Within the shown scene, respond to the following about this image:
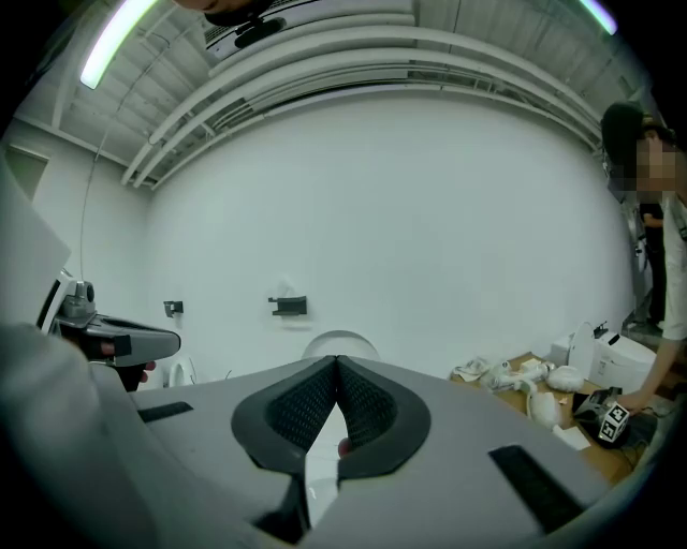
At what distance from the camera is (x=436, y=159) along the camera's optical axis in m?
0.701

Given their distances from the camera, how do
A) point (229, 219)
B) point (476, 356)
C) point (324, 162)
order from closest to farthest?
point (476, 356) → point (324, 162) → point (229, 219)

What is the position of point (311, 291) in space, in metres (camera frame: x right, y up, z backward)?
(-0.141, -0.074, -0.801)

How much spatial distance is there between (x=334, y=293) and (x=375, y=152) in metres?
0.794

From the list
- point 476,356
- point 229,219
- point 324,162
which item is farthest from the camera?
point 229,219

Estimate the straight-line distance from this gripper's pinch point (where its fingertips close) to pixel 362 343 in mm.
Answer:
542

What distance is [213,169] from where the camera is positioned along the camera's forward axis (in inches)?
39.04

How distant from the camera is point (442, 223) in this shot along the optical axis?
2.273ft

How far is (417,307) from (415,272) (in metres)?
0.159

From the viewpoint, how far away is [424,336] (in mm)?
694

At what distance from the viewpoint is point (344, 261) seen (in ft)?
2.545

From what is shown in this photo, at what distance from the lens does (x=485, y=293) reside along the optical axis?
2.103 ft

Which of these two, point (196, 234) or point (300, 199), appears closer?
point (300, 199)

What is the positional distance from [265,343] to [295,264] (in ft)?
1.588

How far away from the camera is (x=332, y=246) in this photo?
0.788m

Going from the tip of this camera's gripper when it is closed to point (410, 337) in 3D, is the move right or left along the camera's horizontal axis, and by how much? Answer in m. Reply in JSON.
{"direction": "right", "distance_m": 0.337}

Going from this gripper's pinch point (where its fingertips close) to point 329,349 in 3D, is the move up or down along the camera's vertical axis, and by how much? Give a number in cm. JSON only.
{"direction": "down", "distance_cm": 23.8}

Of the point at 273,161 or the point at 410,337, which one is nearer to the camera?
the point at 410,337

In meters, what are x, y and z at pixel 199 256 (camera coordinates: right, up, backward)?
(-1.022, 0.142, -0.963)

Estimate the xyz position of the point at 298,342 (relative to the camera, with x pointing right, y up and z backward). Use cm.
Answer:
(-21.6, -34.7, -80.6)

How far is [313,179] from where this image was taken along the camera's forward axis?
2.689 feet

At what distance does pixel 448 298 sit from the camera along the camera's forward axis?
0.679 metres

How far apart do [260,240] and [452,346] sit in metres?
1.155

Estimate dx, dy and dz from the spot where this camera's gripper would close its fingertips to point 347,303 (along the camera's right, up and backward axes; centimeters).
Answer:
(4.0, -7.9, -66.0)

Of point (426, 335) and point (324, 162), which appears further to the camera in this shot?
point (324, 162)

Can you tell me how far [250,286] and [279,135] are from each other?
1042mm

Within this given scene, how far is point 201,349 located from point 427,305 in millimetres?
1527
